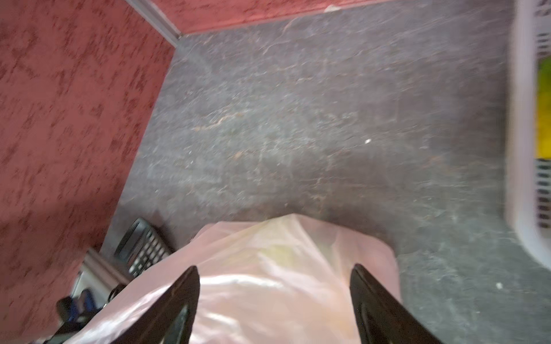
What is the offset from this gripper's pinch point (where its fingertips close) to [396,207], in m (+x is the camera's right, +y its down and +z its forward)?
(0.193, 0.008, 0.205)

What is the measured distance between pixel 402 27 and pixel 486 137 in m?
0.23

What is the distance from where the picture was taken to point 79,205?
0.57 m

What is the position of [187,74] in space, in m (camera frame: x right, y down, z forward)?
(-0.267, -0.274, 0.613)

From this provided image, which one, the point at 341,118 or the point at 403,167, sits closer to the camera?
the point at 403,167

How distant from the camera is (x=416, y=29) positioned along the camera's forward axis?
350mm

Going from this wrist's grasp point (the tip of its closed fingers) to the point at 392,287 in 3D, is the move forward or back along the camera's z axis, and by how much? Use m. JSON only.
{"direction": "forward", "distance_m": 0.152}

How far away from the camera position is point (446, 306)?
25.0cm

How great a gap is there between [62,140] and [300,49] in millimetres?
662

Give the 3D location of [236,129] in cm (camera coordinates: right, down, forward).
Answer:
(-8.7, -8.6, 47.3)

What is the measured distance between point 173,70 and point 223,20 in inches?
8.97

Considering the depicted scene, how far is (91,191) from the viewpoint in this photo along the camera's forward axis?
1.945 ft

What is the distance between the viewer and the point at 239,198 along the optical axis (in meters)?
0.42

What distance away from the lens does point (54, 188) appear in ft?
1.71

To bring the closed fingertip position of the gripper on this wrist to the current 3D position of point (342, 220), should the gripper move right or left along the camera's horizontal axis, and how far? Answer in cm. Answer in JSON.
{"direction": "right", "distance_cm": 11.9}

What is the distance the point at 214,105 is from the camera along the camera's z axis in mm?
526

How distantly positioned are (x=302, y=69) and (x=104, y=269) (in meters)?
0.74

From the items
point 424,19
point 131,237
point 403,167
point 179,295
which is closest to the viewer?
point 179,295

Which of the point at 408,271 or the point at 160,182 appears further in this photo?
the point at 160,182

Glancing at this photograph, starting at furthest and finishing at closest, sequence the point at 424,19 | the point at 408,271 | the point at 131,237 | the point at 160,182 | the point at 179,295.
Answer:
the point at 160,182
the point at 131,237
the point at 424,19
the point at 408,271
the point at 179,295

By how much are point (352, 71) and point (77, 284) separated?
930 millimetres

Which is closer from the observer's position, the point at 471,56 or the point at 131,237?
the point at 471,56

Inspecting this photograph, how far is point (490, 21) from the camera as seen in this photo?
305 mm

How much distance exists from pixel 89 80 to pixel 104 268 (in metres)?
0.50

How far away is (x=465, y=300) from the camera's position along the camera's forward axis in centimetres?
24.5

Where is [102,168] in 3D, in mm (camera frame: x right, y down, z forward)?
(-533, 7, 609)

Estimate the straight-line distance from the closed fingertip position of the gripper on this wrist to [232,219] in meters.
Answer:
0.34
